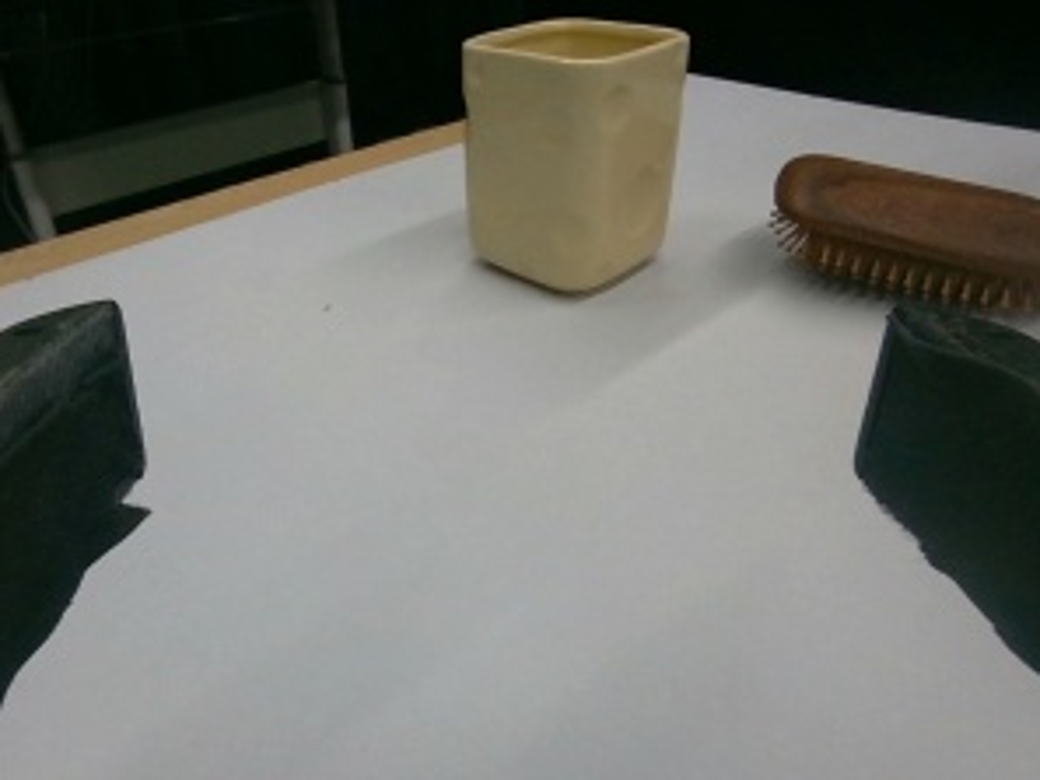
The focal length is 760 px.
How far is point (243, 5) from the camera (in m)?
1.82
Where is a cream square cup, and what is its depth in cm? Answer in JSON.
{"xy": [576, 82], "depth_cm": 30.7}
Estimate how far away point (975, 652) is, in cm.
19.8
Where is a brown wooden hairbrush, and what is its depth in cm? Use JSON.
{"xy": [947, 243], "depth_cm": 31.9}
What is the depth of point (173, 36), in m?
1.79
